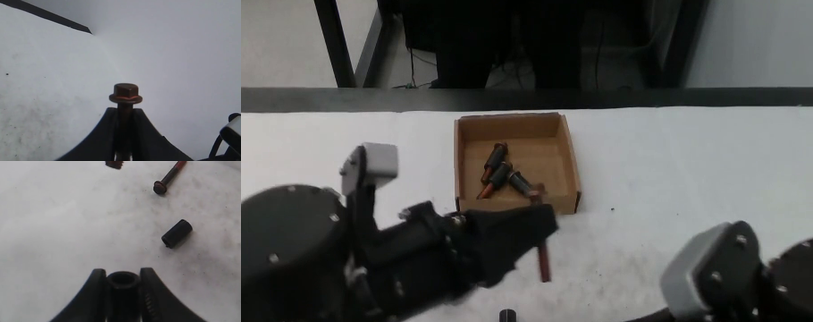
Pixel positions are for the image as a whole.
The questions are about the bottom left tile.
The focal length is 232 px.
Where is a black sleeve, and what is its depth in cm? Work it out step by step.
Pixel: (123, 305)
Opposite edges: (109, 308), (139, 308)
Apparent size = 139 - 109 = 30 px
Real size ~ 1.4 cm
Distance from the camera = focal length * real size / apparent size = 232 * 1.4 / 30 = 10.8 cm
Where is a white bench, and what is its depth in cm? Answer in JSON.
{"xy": [41, 226], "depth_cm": 35.8}
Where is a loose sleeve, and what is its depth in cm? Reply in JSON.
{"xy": [177, 234], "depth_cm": 27.0}
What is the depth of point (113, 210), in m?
0.336
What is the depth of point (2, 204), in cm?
41.6
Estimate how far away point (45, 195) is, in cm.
39.7
